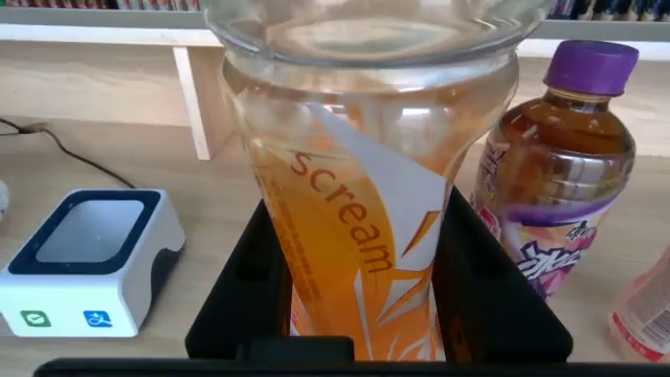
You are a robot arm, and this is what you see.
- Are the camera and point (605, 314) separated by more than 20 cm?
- Yes
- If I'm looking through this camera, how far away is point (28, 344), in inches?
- Estimated at 10 in.
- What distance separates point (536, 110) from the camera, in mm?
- I'd estimate 152 mm.
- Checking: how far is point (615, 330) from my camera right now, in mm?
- Roughly 252 mm.
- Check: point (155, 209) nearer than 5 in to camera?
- No
